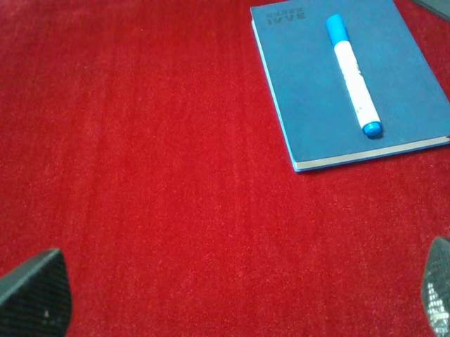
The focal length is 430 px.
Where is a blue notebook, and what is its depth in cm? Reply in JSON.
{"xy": [401, 85], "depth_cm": 40.8}
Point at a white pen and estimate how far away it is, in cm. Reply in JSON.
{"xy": [353, 74], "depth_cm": 39.9}
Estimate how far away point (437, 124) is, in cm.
38.6
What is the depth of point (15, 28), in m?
0.503
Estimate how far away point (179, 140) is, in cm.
41.2
